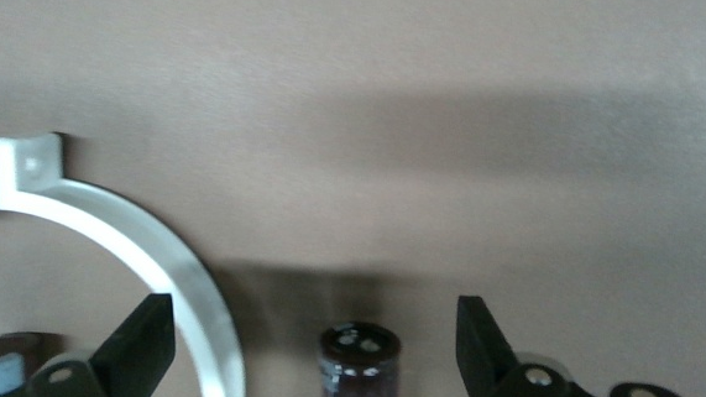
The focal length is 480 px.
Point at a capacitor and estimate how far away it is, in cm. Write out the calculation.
Position in the image: (359, 351)
Endpoints: (322, 376), (397, 376)
Apparent size = 397 − 322 = 75 px
True size ≈ 2.6 cm
Distance from the camera = focal length × true size ÷ apparent size = 480 × 2.6 ÷ 75 = 16.6 cm
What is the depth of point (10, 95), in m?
0.190
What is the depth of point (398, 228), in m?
0.178
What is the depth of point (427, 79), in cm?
17.4
